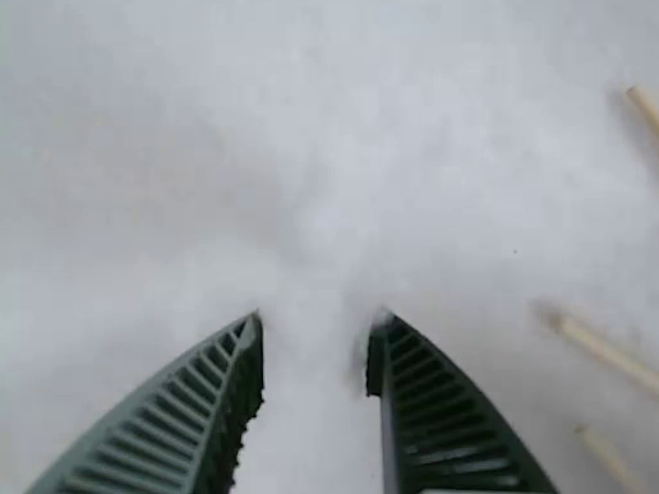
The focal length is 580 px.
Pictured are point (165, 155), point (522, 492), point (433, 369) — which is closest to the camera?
point (522, 492)

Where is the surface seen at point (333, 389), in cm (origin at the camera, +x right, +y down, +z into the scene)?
(0.1, 3.9, 16.0)

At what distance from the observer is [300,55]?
147mm

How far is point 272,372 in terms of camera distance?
15.9cm

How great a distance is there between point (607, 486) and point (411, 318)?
7.4cm

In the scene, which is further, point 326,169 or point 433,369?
point 326,169

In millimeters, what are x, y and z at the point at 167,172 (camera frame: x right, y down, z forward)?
(-43, -20, 150)

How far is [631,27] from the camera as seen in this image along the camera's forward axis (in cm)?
15.1

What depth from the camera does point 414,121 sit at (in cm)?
15.1

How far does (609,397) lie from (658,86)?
84mm

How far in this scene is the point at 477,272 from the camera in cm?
15.9

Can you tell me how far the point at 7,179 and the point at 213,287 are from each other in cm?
6.2

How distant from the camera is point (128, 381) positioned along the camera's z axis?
156mm

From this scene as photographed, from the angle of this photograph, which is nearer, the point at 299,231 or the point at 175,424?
the point at 175,424

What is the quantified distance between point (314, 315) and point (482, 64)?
0.260 feet

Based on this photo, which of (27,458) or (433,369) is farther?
(27,458)

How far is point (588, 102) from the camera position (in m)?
0.15

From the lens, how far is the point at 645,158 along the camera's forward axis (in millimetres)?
156

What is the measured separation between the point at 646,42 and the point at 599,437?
10.7cm

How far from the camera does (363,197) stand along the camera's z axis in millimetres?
154

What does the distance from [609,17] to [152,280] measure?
13.8 centimetres

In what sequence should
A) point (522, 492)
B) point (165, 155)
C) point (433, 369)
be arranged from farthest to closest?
point (165, 155)
point (433, 369)
point (522, 492)

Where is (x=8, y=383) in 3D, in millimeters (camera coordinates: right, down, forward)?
(-87, 37, 154)
